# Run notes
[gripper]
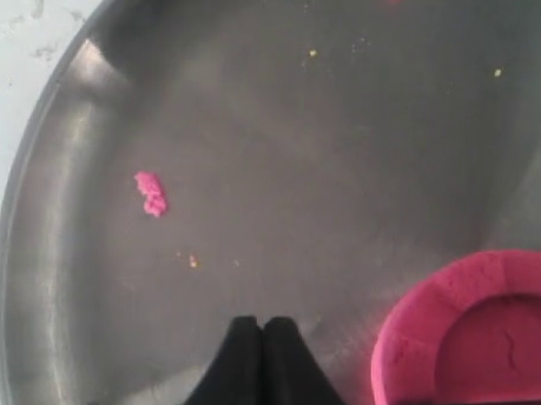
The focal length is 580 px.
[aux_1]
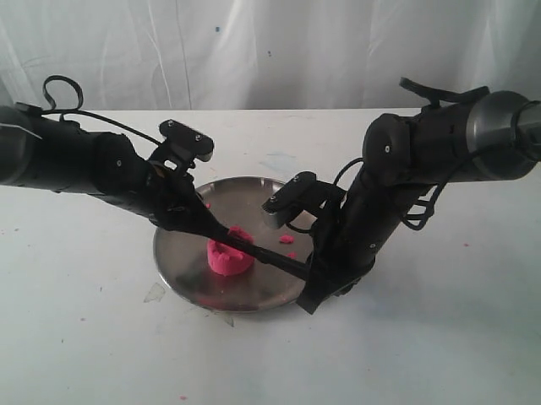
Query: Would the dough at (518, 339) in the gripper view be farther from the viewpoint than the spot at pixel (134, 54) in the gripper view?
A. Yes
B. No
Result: B
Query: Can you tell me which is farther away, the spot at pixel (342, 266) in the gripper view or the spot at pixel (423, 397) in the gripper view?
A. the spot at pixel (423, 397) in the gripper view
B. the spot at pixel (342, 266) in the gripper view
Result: B
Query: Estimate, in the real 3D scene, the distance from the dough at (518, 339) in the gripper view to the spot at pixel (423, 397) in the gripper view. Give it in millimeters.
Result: 25mm
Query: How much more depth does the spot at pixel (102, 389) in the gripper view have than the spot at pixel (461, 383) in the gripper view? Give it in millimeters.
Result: 27mm
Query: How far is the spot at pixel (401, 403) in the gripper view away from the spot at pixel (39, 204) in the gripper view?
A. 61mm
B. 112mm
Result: B
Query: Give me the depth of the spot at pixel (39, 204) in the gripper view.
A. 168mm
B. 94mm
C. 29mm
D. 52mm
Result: A
